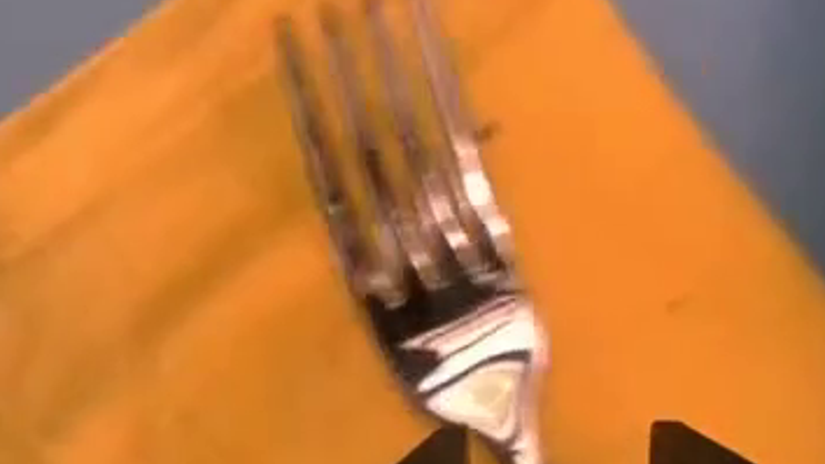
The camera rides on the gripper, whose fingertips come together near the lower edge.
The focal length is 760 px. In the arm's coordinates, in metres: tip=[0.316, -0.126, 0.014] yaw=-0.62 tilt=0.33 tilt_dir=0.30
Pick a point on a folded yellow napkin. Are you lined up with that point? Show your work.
Folded yellow napkin: at (82, 355)
Where the gripper would land: (531, 427)
Offset right in the image ≈ -0.067 m
Offset up in the image ≈ 0.013 m
Image right, in the arm's axes = (cos(yaw), sin(yaw)) = (cos(-0.62), sin(-0.62)) = (0.814, -0.581)
Image up, in the arm's axes = (-sin(yaw), cos(yaw)) = (0.581, 0.814)
Move = offset right * image right + offset up * image up = -0.067 * (0.814, -0.581) + 0.013 * (0.581, 0.814) = (-0.047, 0.050) m
New position = tip + move = (0.316, -0.126) + (-0.047, 0.050) = (0.269, -0.076) m
Length of the move = sqrt((-0.047)^2 + 0.050^2) = 0.069 m
Lined up (within 0.02 m)? 0.069 >= 0.02, so no
